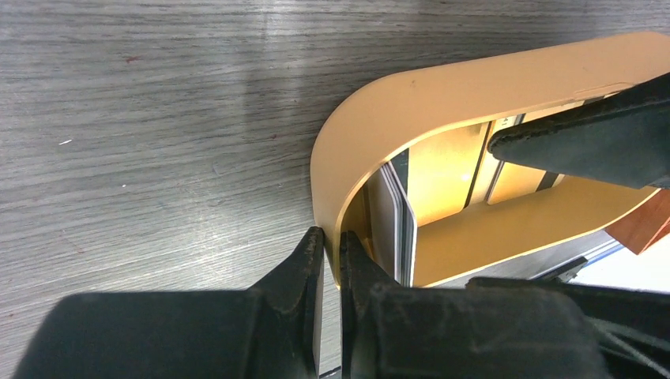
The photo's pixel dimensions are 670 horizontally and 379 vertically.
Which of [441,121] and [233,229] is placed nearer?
[441,121]

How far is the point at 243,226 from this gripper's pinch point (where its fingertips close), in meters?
0.038

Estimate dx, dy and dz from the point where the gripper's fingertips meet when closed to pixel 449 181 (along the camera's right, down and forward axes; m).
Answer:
(0.062, -0.023, 0.027)

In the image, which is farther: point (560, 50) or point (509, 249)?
point (509, 249)

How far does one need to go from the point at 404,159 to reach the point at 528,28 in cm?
8.2

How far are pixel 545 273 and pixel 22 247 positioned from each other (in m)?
0.586

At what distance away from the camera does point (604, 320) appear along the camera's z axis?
3.57 inches

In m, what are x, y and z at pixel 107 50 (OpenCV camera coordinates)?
(-0.059, -0.037, 0.088)

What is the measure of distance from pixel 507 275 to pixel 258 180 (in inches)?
15.10

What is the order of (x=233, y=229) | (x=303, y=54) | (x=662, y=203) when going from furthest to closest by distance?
(x=662, y=203), (x=233, y=229), (x=303, y=54)

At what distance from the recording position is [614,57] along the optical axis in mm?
123

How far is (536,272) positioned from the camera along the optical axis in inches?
18.62

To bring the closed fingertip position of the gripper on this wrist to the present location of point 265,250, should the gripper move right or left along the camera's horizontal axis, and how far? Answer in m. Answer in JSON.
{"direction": "left", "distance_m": 0.032}

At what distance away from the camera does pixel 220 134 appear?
0.118 m

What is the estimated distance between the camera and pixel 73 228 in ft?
0.380

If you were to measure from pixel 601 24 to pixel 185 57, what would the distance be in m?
0.201

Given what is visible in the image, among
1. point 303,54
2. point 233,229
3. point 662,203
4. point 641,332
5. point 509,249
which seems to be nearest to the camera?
point 641,332

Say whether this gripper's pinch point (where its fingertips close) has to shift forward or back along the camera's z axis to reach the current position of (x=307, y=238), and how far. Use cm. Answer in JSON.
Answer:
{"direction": "back", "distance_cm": 2.6}

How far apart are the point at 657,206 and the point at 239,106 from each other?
477 millimetres

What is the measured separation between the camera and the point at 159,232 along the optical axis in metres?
0.134

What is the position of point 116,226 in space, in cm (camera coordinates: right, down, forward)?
(-7.9, 1.3, 12.3)

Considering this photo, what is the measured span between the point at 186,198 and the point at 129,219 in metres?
0.021

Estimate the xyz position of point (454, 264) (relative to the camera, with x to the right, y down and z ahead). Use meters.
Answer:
(0.064, 0.039, 0.182)

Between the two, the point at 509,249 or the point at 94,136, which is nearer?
the point at 94,136

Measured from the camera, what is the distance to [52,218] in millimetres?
110

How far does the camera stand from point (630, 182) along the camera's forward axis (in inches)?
5.40

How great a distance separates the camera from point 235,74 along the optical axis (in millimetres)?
107
